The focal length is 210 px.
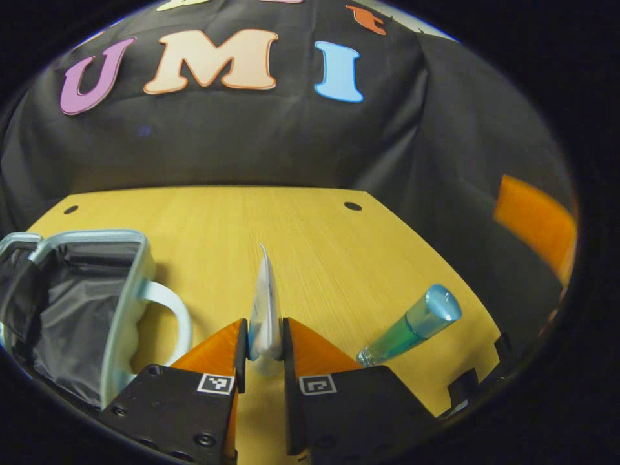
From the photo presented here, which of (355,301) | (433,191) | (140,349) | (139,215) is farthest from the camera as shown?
(433,191)

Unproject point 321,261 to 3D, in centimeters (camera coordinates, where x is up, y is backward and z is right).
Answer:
(-5.6, -34.5, 2.1)

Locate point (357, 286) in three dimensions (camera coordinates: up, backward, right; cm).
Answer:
(-9.4, -30.9, 7.7)

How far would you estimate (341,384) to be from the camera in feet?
0.193

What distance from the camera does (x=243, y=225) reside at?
1.293 ft

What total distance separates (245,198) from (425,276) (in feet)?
1.531

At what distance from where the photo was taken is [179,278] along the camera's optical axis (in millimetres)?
242

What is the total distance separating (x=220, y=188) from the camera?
0.533 meters

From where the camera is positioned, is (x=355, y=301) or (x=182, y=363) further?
(x=355, y=301)

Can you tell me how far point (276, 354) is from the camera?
3.58 inches

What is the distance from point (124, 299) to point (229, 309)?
0.425 feet

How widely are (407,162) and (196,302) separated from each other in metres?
0.786

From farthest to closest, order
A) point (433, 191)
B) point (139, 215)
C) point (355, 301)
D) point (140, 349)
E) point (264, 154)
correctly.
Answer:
point (433, 191), point (264, 154), point (139, 215), point (355, 301), point (140, 349)

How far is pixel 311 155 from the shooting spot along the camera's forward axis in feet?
1.926

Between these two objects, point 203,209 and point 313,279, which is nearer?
point 313,279

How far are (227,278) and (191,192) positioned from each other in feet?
1.174

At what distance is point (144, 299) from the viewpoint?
0.159 m

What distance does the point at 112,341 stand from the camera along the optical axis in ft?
0.276

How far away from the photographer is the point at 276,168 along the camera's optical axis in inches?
22.60

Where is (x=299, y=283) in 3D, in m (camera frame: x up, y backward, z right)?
(-0.083, -0.292, -0.013)

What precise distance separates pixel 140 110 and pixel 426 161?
0.948 m

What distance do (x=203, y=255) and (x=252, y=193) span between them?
0.953 ft

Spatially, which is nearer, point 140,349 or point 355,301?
point 140,349
